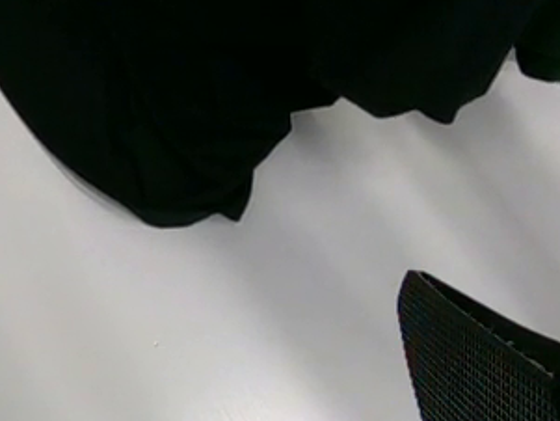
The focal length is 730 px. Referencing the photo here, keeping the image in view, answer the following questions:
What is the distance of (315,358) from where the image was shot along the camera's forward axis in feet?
1.587

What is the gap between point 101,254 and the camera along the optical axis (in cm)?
47.0

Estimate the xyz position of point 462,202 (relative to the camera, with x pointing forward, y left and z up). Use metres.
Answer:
(0.576, -0.138, 0.007)

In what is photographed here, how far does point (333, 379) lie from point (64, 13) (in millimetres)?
328

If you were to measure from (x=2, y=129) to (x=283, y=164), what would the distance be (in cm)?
20.3

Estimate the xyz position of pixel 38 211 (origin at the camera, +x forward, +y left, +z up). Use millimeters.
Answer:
(469, 161, -1)

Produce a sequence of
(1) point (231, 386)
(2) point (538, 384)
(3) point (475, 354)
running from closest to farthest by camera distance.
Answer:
(2) point (538, 384) < (3) point (475, 354) < (1) point (231, 386)

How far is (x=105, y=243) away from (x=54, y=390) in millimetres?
101

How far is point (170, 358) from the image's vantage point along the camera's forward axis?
1.489 feet

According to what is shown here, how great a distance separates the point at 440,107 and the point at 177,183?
0.178 metres

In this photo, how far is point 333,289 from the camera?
1.674 feet

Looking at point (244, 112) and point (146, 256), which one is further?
point (244, 112)

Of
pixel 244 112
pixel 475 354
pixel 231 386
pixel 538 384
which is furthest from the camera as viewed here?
pixel 244 112

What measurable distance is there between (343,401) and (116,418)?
14.6 centimetres

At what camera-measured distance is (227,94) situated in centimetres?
54.2

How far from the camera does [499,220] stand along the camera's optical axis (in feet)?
1.897

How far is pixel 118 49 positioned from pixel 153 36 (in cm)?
3.0

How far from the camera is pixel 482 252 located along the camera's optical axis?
0.561 metres

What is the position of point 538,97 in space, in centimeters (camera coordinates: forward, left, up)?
(64.9, -21.9, 9.6)

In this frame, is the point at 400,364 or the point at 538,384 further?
the point at 400,364

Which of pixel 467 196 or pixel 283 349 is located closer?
pixel 283 349

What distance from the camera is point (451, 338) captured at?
0.421 ft

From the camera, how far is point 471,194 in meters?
0.581
